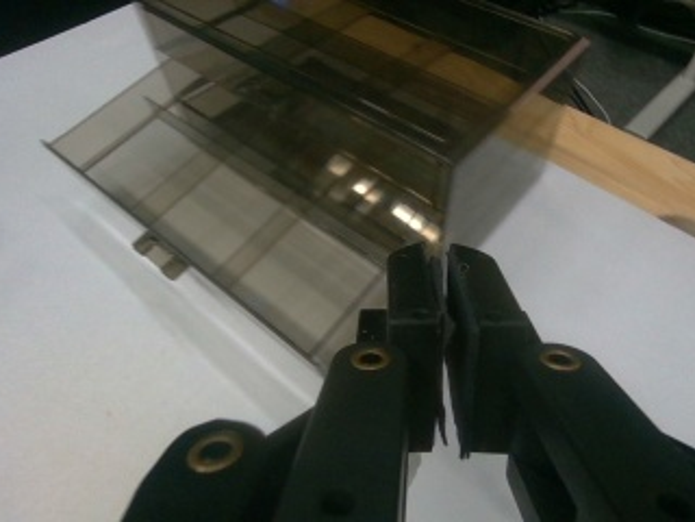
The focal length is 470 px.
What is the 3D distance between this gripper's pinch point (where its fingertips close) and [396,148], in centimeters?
11.9

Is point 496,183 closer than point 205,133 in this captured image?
Yes

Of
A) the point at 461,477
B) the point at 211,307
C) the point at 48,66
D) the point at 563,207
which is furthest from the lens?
the point at 48,66

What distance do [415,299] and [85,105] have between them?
16.31 inches

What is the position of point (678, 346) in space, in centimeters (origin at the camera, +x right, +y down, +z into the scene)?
(18.3, 4.7, 24.3)

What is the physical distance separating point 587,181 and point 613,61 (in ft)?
4.667

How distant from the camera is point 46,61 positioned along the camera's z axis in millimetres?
447

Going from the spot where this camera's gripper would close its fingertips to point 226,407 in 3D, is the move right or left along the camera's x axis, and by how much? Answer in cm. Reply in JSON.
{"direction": "left", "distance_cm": 8.0}

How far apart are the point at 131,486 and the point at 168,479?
20.8 cm

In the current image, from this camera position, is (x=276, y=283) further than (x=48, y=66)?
No

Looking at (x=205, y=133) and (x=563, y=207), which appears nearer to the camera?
(x=563, y=207)

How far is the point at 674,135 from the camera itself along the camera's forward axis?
1221mm

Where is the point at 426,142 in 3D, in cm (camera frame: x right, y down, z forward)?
(3.5, -5.1, 20.2)

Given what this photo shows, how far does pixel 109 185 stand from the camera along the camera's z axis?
347mm

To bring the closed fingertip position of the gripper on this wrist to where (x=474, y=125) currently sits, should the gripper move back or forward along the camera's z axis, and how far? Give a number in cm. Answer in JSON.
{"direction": "forward", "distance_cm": 9.4}

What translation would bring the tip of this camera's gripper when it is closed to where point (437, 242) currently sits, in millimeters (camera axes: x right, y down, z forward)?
(27, -16, 125)

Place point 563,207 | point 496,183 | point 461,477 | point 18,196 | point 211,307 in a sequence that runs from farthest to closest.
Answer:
point 18,196 → point 563,207 → point 211,307 → point 496,183 → point 461,477

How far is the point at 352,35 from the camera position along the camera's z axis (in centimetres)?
33.6

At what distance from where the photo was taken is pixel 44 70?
0.438 metres

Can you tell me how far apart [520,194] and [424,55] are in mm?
114

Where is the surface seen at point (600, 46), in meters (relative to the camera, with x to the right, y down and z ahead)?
(0.837, -0.709, 1.482)

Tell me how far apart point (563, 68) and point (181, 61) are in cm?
22.8

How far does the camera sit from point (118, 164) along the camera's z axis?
36.0 centimetres

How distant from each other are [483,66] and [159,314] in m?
0.247

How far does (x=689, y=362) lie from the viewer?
0.782ft

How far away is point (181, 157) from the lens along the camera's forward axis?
1.179 feet

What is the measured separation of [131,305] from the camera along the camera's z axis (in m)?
0.287
